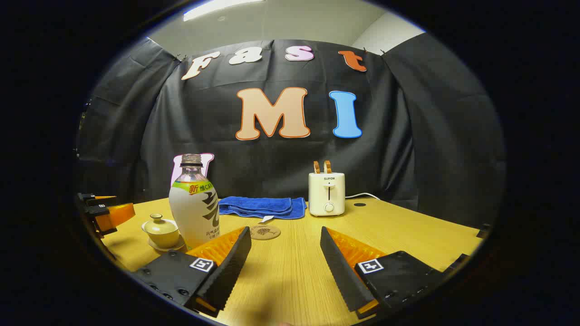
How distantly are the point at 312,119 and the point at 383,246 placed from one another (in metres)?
0.676

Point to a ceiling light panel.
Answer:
(221, 4)

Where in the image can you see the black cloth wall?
[408, 136]

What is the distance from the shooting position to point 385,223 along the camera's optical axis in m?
0.350

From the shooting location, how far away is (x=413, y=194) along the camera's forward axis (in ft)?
1.996

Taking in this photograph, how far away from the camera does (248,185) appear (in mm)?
737

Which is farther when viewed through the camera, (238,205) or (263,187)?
(263,187)

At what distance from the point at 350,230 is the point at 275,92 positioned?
0.787 m

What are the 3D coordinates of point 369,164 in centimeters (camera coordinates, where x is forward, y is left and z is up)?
(68.8, -41.1, 1.5)

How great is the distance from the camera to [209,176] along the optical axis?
0.721 metres

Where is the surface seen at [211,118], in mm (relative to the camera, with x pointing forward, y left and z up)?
(701, 455, 313)

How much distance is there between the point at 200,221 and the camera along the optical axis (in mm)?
130

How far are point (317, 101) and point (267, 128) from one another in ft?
1.034

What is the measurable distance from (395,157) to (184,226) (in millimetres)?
873

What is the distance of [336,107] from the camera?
697 millimetres

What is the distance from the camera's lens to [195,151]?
28.07 inches

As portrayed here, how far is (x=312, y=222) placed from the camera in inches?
17.61

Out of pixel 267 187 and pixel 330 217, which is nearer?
pixel 330 217

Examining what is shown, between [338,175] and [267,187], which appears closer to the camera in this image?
[338,175]
